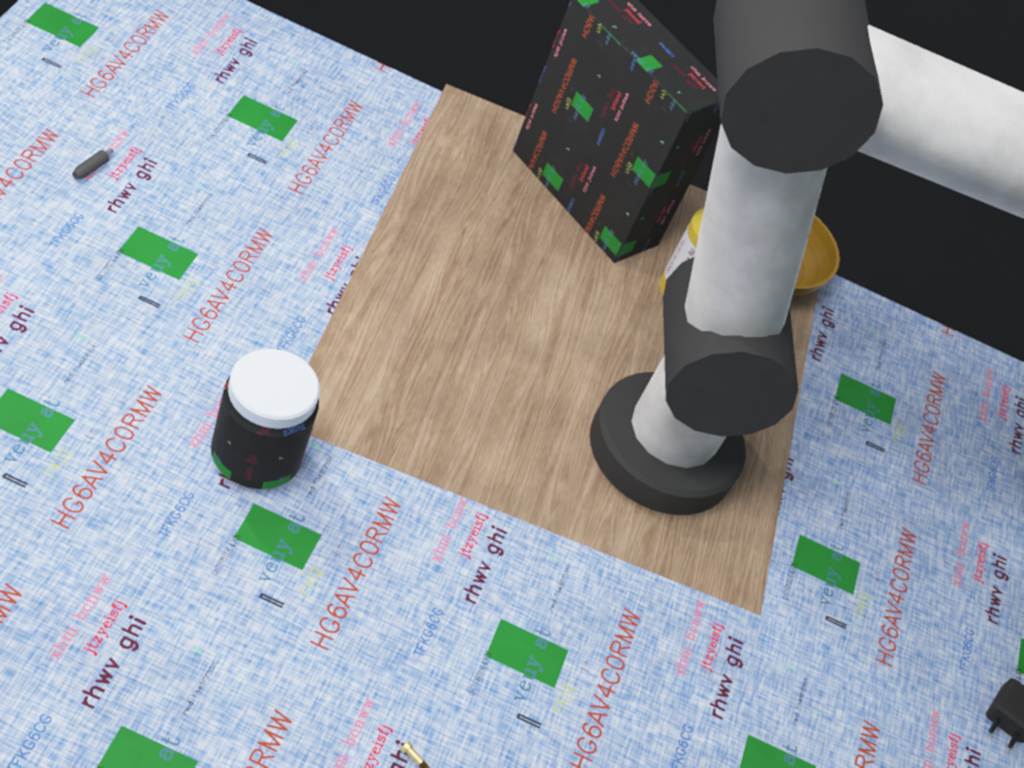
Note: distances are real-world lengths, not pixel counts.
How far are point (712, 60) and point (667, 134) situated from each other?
1.51 metres

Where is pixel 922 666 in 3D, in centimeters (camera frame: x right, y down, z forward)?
(34.9, 24.0, 130.9)

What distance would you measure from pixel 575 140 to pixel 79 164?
465mm

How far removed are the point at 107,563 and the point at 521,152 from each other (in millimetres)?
637

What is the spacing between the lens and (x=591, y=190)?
4.924ft

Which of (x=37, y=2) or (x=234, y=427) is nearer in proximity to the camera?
(x=234, y=427)

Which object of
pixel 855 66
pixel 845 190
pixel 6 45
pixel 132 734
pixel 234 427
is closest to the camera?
pixel 855 66

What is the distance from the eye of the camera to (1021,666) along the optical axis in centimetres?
134.1

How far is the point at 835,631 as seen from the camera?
4.285 feet

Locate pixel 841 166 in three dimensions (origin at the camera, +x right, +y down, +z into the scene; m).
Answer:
(0.589, -0.389, 2.753)

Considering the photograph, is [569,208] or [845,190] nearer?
[569,208]

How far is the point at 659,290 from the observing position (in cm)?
150.8

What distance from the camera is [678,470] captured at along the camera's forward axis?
1.32 meters

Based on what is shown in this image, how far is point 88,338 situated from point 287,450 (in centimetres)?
21.4

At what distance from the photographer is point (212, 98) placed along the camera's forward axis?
4.910 feet

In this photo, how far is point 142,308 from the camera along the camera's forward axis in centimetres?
131.0

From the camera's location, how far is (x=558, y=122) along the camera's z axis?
4.936 feet
